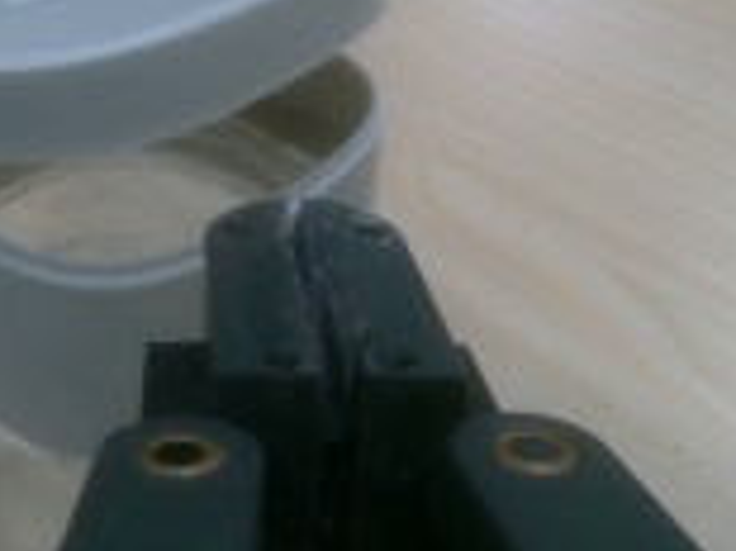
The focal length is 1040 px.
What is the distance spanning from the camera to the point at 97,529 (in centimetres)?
6.1

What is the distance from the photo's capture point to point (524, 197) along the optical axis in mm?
320

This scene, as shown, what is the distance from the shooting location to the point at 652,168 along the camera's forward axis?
1.110 ft

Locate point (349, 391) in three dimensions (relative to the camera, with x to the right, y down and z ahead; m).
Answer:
(-0.002, 0.009, 0.081)

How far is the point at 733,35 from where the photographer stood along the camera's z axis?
1.346 ft

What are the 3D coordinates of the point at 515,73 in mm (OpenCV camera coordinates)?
(50, -72, 374)

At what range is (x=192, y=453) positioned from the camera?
2.78 inches

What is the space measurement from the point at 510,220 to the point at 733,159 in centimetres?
8.4

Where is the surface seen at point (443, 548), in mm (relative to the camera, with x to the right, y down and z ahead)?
(5, 19, 76)

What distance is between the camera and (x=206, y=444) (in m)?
0.070

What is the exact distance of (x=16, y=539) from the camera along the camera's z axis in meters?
0.211

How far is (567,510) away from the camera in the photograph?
0.067m

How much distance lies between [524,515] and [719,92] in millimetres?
339

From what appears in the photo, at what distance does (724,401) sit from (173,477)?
8.78 inches

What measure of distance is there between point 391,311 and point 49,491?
159 mm

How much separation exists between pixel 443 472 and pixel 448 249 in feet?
0.743

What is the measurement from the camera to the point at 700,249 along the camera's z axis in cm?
31.0
